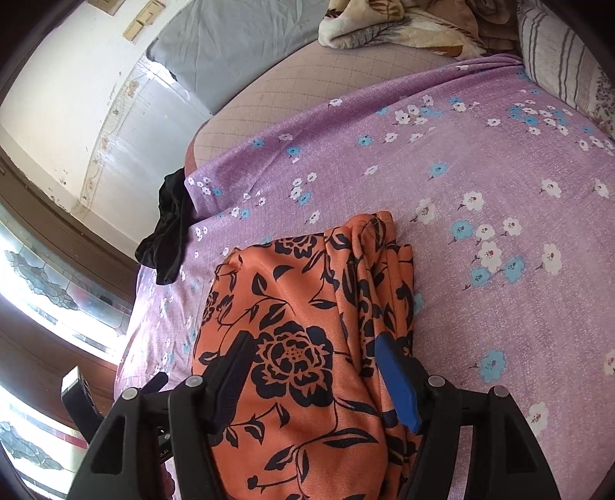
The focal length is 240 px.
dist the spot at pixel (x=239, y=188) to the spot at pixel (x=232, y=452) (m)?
About 0.502 metres.
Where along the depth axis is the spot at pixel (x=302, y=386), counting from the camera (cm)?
About 14.8 centimetres.
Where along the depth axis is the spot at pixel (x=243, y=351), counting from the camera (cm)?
9.9 centimetres.
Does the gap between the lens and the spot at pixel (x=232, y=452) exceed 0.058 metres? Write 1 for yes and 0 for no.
1
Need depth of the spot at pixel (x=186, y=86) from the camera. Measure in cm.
Estimated at 41.8 centimetres.
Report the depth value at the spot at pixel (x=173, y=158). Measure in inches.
The spot at pixel (x=173, y=158) sits about 28.2 inches away.
